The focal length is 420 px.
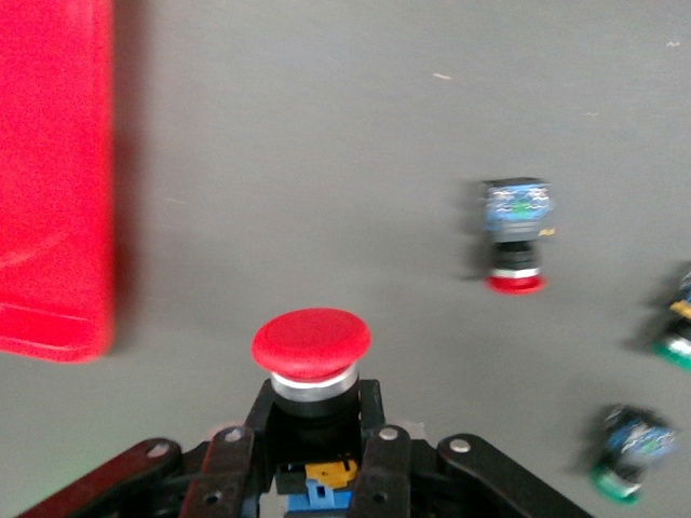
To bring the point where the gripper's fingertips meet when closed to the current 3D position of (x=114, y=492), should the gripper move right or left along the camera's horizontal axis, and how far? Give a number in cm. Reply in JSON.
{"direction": "left", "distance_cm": 4.3}

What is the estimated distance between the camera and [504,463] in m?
0.103

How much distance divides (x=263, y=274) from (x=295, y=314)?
0.606ft

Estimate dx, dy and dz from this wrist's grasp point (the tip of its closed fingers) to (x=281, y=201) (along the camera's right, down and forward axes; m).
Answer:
(-0.039, -0.108, 0.143)

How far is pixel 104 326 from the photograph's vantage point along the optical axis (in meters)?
0.322

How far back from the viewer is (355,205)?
30.6 cm

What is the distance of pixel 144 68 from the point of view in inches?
10.95

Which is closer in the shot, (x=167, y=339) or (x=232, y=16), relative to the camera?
(x=232, y=16)

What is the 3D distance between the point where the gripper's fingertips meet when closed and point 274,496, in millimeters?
309

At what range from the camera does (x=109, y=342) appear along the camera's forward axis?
357 millimetres

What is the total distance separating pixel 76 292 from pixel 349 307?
224mm

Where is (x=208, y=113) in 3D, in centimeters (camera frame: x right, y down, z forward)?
(-9.6, -10.3, 28.7)

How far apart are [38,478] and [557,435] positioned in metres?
0.504

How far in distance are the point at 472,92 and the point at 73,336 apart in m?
0.356

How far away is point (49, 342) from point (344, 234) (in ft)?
0.831

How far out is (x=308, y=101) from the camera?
28.2cm

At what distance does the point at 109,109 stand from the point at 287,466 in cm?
27.3

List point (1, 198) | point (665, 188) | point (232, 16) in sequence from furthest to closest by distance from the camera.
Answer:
1. point (1, 198)
2. point (665, 188)
3. point (232, 16)

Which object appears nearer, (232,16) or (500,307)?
(232,16)

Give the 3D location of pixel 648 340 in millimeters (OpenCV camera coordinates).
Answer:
(239, 61, 331)

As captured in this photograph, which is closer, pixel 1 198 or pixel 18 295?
pixel 1 198

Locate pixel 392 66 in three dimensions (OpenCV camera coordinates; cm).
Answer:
(2.9, -12.9, 27.2)

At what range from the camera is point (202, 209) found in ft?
1.024

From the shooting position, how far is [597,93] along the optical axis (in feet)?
0.891

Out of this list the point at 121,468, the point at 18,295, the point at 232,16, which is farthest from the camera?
the point at 18,295

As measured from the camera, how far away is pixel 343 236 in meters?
0.315

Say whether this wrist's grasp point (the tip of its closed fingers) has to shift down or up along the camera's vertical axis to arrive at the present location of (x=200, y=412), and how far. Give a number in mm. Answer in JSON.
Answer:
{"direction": "down", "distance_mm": 74}
